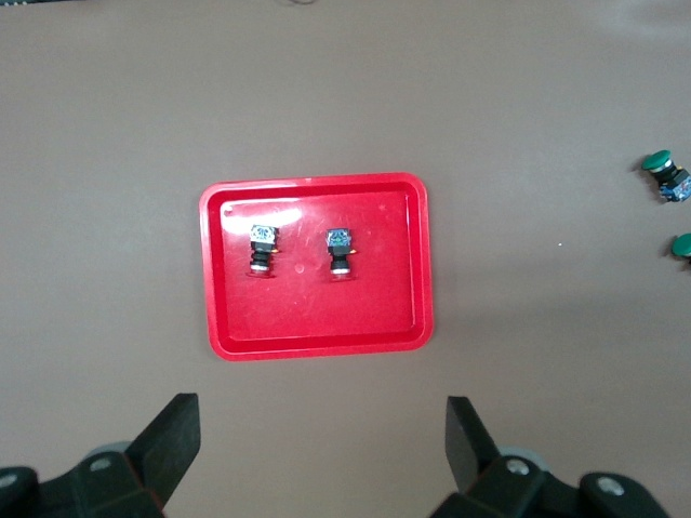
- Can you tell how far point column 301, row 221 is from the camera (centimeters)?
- 64.2 cm
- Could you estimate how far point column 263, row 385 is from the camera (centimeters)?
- 65.2 cm
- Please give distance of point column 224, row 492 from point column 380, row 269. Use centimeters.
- 43.1 cm
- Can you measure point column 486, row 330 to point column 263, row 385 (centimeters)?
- 36.0 cm
